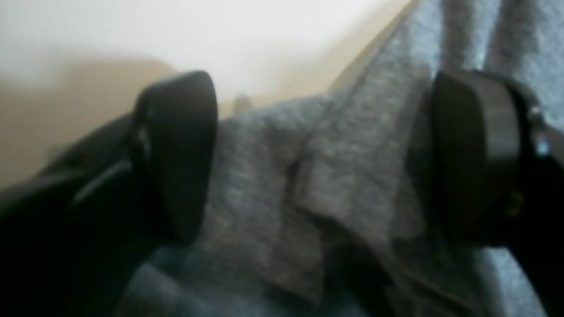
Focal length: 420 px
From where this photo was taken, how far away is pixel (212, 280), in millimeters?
Estimated at 127mm.

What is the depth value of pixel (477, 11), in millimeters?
110mm or so.

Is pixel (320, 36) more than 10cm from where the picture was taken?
Yes.

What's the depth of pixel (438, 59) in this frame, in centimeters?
Approximately 11.1cm.

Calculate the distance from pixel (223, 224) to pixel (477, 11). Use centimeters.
Looks like 9.4cm.

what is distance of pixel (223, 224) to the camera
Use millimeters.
I'd say 123mm.

